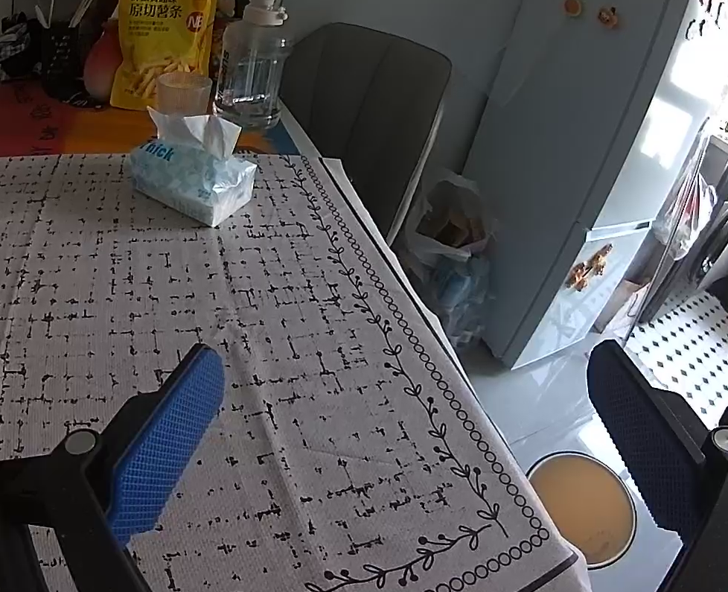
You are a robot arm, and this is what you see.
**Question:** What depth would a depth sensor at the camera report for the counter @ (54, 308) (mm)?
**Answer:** 358 millimeters

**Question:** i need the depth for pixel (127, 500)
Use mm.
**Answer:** 75 millimeters

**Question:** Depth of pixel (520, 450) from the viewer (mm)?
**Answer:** 1251 millimeters

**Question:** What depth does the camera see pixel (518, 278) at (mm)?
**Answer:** 1358 millimeters

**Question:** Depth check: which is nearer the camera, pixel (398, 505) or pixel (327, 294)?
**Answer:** Pixel (398, 505)

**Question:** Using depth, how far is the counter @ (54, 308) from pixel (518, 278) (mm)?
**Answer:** 1259 millimeters

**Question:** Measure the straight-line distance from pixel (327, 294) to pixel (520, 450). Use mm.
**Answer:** 1029 millimeters

